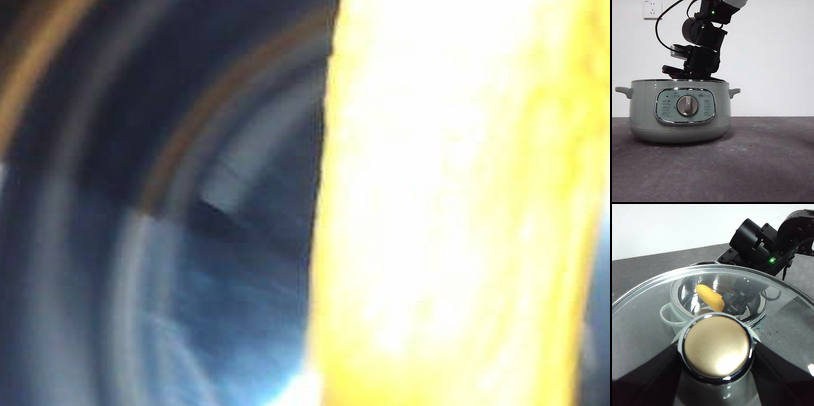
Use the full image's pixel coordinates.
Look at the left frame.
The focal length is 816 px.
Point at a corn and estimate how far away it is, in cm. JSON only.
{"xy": [458, 283], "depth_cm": 10.8}
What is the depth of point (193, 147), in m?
0.170
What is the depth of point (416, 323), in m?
0.108
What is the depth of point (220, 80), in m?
0.162
